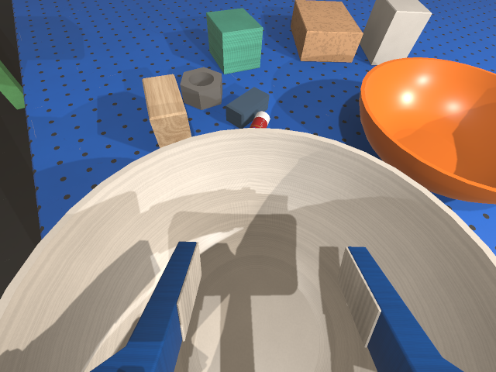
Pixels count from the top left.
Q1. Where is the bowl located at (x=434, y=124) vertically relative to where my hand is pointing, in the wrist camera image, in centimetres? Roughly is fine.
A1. Up 3 cm

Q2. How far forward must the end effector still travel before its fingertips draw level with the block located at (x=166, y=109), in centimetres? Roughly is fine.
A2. 10 cm

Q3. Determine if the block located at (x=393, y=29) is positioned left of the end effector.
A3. No

